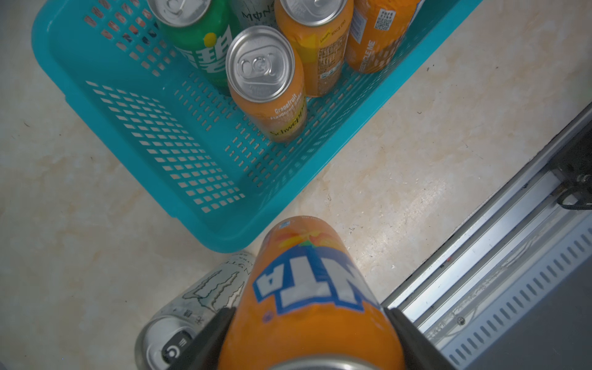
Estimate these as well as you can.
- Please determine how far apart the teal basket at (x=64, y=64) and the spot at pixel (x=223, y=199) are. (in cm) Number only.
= 17.6
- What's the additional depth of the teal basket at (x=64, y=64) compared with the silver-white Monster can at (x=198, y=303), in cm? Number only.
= 2.5
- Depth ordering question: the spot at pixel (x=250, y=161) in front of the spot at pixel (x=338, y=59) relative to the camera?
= No.
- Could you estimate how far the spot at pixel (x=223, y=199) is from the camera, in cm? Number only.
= 22.7
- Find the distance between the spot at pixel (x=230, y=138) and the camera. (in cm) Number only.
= 27.7
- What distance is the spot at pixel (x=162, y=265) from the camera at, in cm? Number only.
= 29.3
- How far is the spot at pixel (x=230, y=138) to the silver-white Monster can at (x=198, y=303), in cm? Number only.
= 18.9
